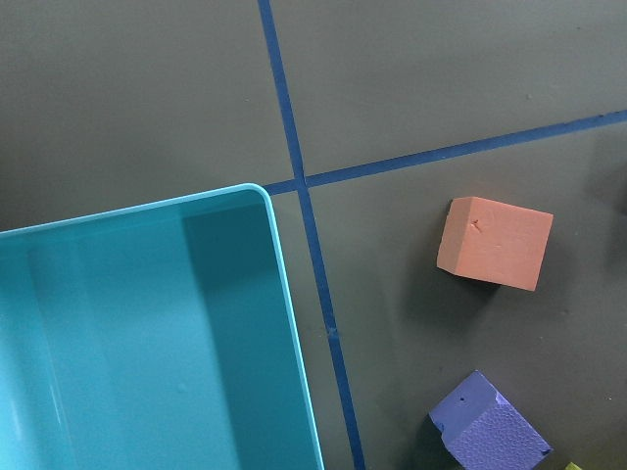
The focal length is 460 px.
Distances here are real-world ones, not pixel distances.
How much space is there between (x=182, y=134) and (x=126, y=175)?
0.061 meters

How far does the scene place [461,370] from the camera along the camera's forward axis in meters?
0.408

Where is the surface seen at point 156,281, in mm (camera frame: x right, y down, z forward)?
(-139, 39, 401)

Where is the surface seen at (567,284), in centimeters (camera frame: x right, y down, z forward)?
(22.4, 4.1, 40.3)

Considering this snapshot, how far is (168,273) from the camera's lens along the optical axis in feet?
1.315

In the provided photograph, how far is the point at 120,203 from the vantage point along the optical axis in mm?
398

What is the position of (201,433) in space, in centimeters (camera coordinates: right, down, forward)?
(-10.1, 17.6, 41.0)

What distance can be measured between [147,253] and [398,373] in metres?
0.247

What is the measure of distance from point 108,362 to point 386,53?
365 mm

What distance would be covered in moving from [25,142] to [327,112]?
0.264 m

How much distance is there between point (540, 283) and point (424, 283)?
102 millimetres

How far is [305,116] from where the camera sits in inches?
15.48

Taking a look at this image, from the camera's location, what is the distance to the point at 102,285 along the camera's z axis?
15.81 inches

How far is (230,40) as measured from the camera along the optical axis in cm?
38.9

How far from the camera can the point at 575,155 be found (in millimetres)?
395

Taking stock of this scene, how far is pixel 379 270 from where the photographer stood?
402 millimetres

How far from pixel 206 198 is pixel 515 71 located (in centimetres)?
28.5

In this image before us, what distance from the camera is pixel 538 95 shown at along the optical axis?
0.392 m
